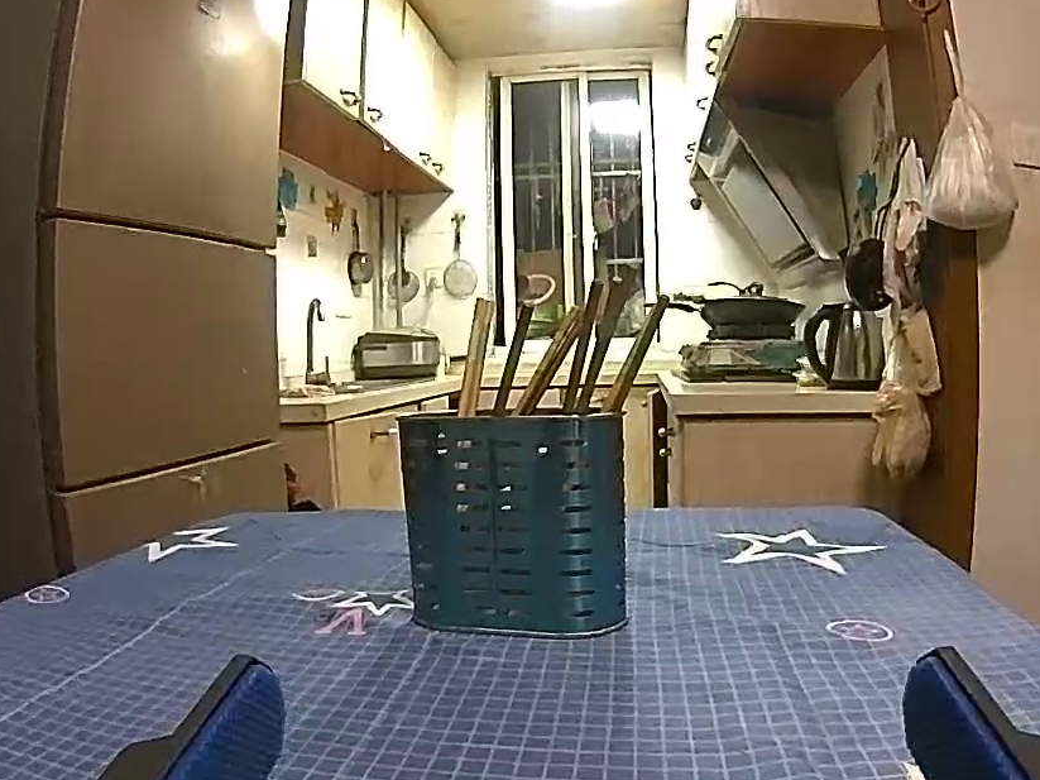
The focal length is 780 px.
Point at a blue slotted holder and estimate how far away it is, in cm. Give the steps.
Pixel: (518, 507)
Endpoints: (407, 526), (625, 523)
Apparent span = √((625 - 407)² + (526 - 523)²) = 218 px
True span ≈ 14.2 cm
Distance = focal length · true span / apparent span = 780 · 14.2 / 218 = 50.8 cm
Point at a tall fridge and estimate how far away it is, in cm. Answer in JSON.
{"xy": [90, 51], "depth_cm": 78.7}
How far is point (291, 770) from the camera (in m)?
0.306
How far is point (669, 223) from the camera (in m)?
3.596
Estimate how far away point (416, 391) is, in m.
2.511
